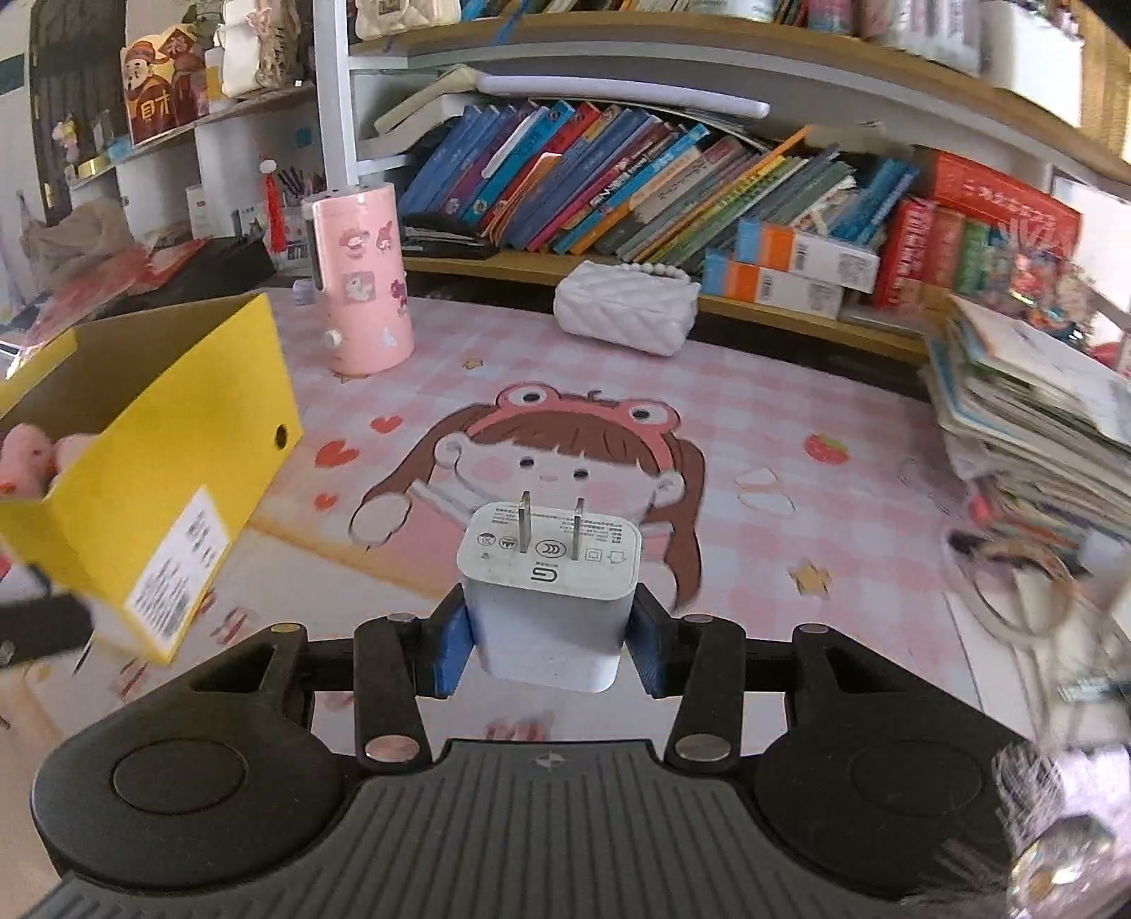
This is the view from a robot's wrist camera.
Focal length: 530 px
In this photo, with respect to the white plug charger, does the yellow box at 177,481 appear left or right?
left
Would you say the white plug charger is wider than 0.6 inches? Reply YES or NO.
YES.
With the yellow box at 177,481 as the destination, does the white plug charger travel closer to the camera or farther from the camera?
farther
